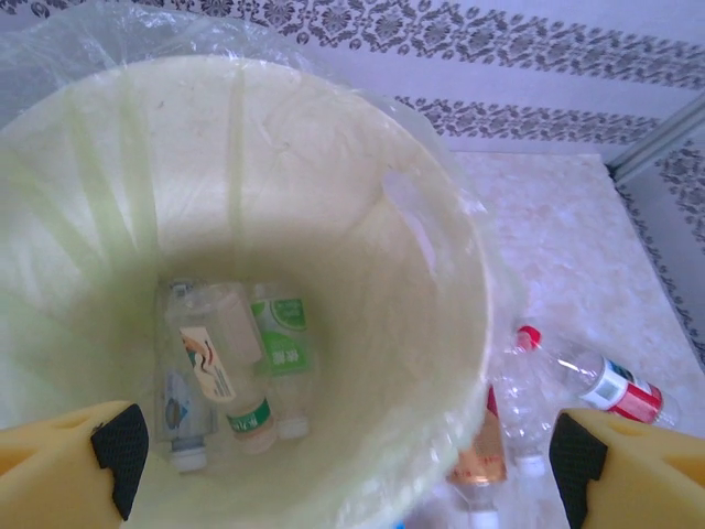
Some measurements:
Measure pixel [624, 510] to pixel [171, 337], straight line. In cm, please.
44.4 centimetres
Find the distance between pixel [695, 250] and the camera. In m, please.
0.734 metres
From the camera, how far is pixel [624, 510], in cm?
7.1 centimetres
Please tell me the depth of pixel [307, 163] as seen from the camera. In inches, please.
12.9 inches
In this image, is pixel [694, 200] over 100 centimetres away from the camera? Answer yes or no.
No
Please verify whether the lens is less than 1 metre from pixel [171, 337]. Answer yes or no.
Yes
